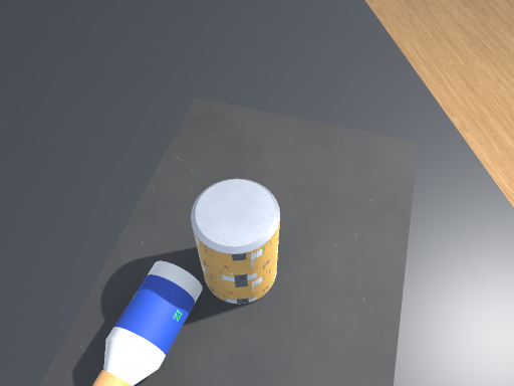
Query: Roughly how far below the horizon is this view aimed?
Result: 54 degrees
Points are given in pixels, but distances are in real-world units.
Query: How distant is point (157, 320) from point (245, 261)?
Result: 9 centimeters
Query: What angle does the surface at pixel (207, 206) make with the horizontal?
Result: 0 degrees
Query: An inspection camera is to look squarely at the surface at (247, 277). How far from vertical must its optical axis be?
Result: 90 degrees
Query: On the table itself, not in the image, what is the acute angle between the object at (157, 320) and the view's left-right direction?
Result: 66 degrees
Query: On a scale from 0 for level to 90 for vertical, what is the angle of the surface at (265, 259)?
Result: 90 degrees
